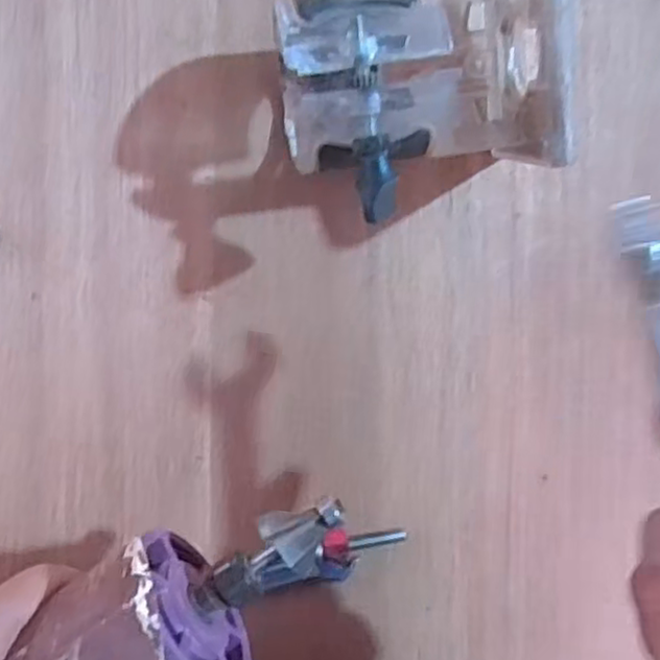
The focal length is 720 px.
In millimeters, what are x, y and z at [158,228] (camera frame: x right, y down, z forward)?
(-80, -47, 336)

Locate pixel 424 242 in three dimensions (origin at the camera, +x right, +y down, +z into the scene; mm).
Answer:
(46, -42, 350)

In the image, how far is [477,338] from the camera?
358 millimetres

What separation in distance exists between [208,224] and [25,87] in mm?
100

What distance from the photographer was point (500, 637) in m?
0.376

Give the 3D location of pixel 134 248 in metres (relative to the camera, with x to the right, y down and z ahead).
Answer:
(-0.091, -0.038, 0.335)

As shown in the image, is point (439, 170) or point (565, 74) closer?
point (565, 74)

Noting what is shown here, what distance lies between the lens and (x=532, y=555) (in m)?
0.374

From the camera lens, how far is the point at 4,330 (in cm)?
33.2

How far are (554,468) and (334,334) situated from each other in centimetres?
13.3

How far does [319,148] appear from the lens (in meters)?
0.284

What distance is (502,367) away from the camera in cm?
36.1

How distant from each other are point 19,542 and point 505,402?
24.3cm

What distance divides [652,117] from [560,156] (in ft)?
0.386

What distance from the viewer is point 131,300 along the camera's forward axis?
1.108ft

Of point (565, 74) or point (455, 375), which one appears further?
point (455, 375)

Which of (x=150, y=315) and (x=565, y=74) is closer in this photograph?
(x=565, y=74)

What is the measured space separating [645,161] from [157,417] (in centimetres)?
27.3

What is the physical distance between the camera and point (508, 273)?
0.357 metres

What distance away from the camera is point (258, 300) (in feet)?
1.131
